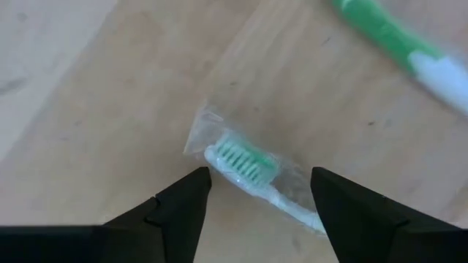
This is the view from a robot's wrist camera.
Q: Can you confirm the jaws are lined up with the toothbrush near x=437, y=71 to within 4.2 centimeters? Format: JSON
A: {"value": false}
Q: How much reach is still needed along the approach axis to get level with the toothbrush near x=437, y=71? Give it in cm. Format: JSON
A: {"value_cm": 0.7}
